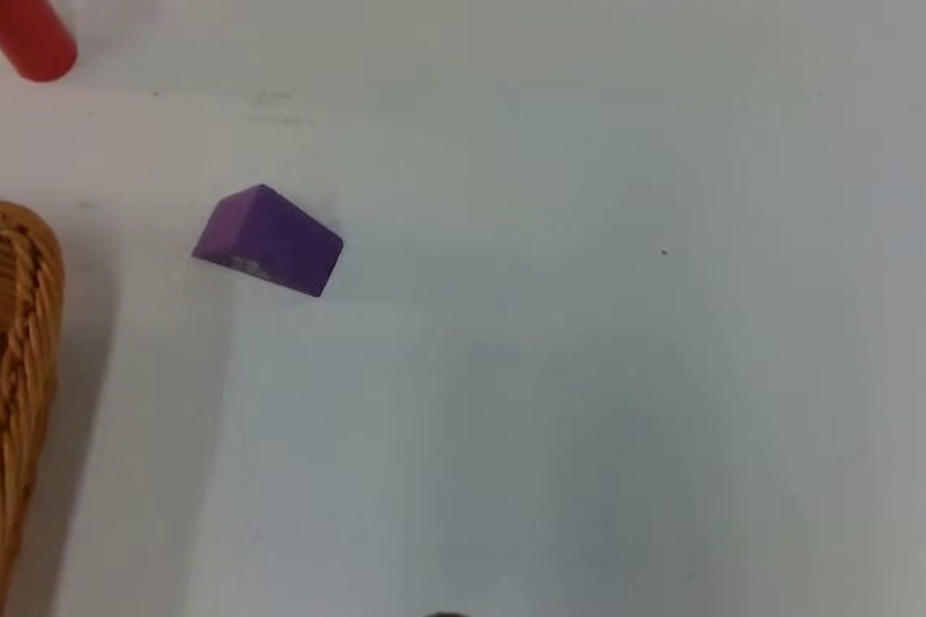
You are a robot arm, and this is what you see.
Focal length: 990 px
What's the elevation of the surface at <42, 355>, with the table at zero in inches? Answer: 2.2 inches
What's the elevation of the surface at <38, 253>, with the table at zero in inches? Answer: 2.4 inches
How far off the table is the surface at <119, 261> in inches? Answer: 0.0 inches
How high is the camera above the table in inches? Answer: 14.7 inches
